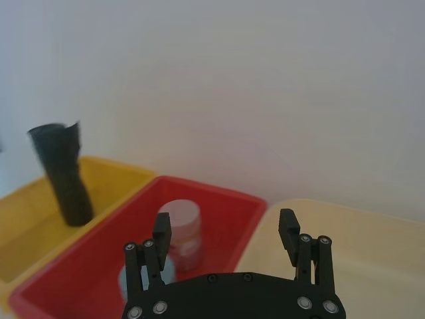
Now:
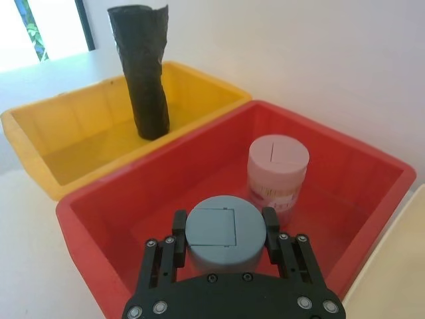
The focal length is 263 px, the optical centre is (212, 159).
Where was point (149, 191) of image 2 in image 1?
[87, 267]
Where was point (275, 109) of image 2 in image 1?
[174, 180]
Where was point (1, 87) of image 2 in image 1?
out of view
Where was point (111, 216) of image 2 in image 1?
[56, 298]
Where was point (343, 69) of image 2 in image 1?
[214, 144]
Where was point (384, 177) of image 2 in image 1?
[251, 210]
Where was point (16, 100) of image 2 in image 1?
out of view
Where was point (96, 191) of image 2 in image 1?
[42, 278]
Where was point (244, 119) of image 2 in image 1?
[154, 192]
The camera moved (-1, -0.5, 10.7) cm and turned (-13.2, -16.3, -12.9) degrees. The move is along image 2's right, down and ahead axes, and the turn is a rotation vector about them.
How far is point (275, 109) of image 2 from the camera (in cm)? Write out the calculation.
Same point in image 1: (174, 180)
Lens distortion: small
Without the rotation = (174, 180) rotated by (13.2, 16.3, 12.9) degrees = (252, 119)
Parallax in x = 252 − 275 = -23 px
Pixels from centre = 252 − 212 = 40 px
Depth = (focal length × move right − pixels from centre × move ahead) ÷ parallax = (263 × (-1) − 40 × 10.7) ÷ (-23) = (-263 − 428) ÷ (-23) = -691 ÷ (-23) = 30.0 cm
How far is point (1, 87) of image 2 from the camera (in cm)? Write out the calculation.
Same point in image 1: out of view, so can't triangulate
Estimated depth ≈ 50.9 cm
